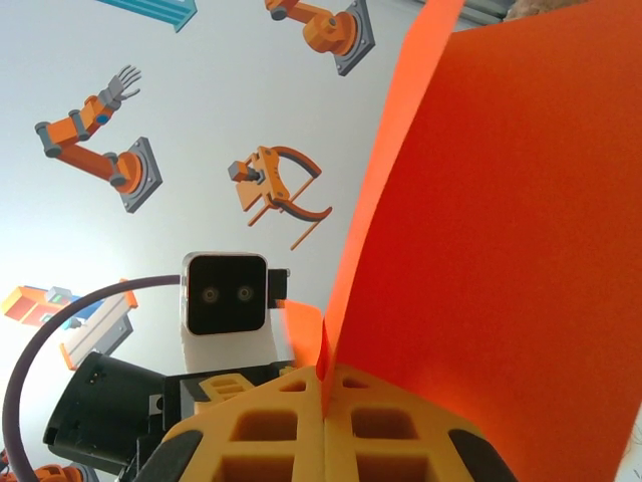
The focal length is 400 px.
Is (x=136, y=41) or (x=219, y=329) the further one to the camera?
(x=136, y=41)

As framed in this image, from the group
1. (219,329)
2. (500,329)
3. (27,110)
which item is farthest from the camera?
(27,110)

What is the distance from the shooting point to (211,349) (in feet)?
0.682

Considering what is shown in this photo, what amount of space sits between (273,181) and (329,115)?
0.456ft

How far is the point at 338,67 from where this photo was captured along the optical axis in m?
0.630

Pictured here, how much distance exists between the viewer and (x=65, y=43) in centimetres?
55.9

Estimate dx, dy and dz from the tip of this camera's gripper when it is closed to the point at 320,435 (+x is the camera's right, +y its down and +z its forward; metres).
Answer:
(-0.001, -0.003, -0.031)

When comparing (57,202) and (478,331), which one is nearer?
(478,331)

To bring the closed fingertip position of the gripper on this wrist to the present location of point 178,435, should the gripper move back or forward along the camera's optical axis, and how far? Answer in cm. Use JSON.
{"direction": "back", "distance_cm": 3.1}

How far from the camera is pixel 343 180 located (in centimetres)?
65.9

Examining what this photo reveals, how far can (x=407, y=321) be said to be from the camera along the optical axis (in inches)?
4.72

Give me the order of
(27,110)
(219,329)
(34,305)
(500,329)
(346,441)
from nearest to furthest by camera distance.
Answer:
(346,441)
(500,329)
(219,329)
(27,110)
(34,305)

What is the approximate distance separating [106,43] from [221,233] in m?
0.321

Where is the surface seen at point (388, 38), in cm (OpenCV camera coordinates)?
(10.7, -32.4, 63.3)

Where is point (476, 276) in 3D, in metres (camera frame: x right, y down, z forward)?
(0.047, 0.011, 0.120)

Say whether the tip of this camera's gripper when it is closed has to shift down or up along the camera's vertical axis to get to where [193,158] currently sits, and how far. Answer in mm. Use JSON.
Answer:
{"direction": "up", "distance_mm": 162}

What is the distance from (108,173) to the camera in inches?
23.43

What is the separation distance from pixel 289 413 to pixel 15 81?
0.695m

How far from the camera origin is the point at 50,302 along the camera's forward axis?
616mm

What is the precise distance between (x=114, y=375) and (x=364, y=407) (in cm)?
22.2

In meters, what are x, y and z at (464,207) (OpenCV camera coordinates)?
(0.044, -0.010, 0.121)

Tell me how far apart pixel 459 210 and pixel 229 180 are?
55.2 centimetres

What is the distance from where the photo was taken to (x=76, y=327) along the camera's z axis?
607 mm

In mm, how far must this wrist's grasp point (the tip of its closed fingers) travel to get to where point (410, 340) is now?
37

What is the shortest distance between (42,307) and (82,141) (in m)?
0.268

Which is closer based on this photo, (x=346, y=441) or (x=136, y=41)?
(x=346, y=441)

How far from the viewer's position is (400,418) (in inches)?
2.80
